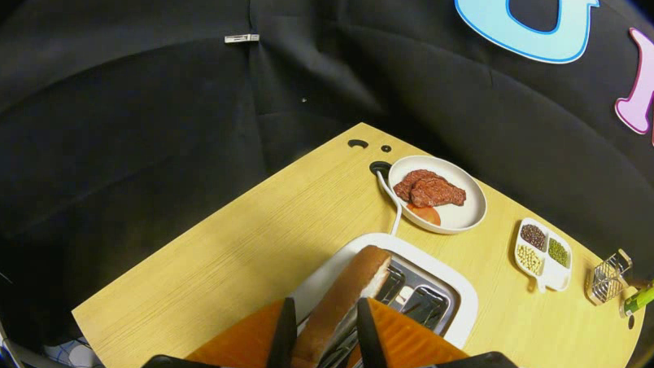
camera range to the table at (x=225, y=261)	35 cm.
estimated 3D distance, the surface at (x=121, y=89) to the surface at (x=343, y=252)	58 cm.
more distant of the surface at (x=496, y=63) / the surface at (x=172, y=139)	The surface at (x=172, y=139).
